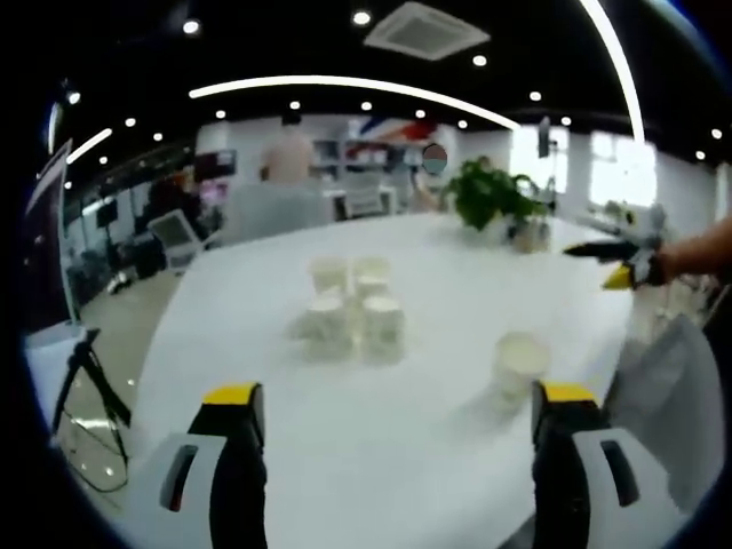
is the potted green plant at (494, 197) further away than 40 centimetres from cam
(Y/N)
Y

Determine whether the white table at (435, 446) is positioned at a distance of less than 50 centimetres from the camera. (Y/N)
Y

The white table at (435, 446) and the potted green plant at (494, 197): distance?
74.0 centimetres

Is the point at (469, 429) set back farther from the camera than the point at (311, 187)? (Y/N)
N

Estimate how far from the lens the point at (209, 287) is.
54.1 centimetres

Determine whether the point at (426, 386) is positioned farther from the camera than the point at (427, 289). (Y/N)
N

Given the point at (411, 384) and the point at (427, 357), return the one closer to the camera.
the point at (411, 384)

